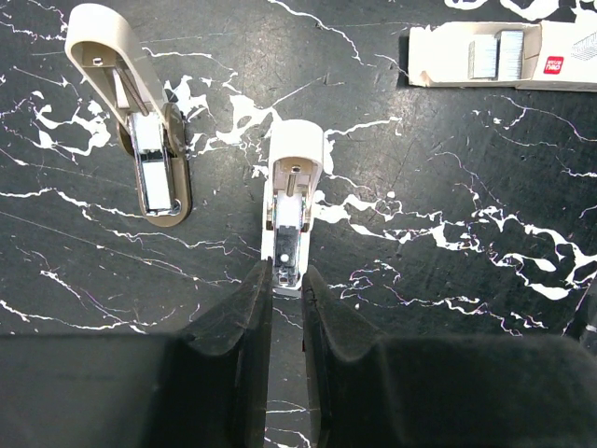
**10 centimetres — is the spot at (136, 330) closer than that to the camera? Return a boolean.**
false

**36 centimetres — is the spot at (66, 134) closer than that to the camera? Return a boolean.**
true

**3 centimetres — is the spot at (242, 405) closer than that to the camera? Return a boolean.**
false

**10 centimetres — is the spot at (505, 281) closer than that to the camera? Return a boolean.**
false

